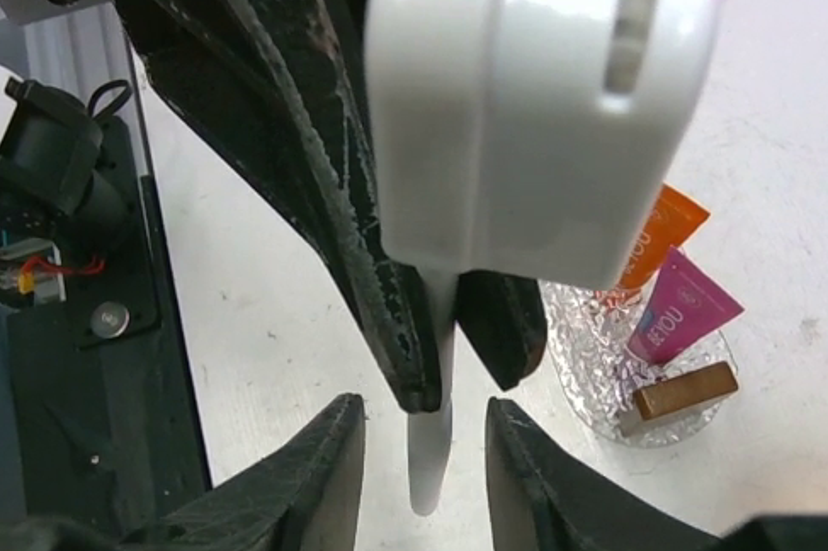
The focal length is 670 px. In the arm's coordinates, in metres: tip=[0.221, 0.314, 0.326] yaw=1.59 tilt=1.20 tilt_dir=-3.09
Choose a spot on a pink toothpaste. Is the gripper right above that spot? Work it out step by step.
Pink toothpaste: pixel (689, 305)
Going straight down, the gripper lands at: (421, 413)
Gap right in the image ≈ 0.119 m
Gap up in the image ≈ 0.092 m
Image right, in the arm's axes = (cos(yaw), sin(yaw)) = (cos(1.59), sin(1.59)) = (-0.019, 1.000)
Image up, in the arm's axes = (-sin(yaw), cos(yaw)) = (-1.000, -0.019)
Move = gap right × image right + gap up × image up = 0.119 × (-0.019, 1.000) + 0.092 × (-1.000, -0.019) = (-0.094, 0.117) m
Goal = tip + move = (0.221, 0.314) + (-0.094, 0.117) = (0.127, 0.431) m
Distance to move = √((-0.094)² + 0.117²) = 0.150 m
Lined up (within 0.02 m)? 0.150 ≥ 0.02, so no
